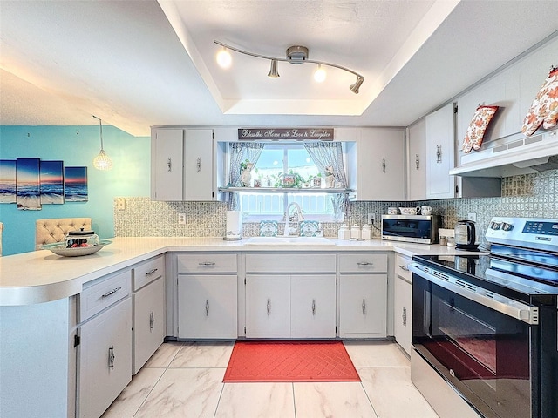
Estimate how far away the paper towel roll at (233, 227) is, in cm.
288.1
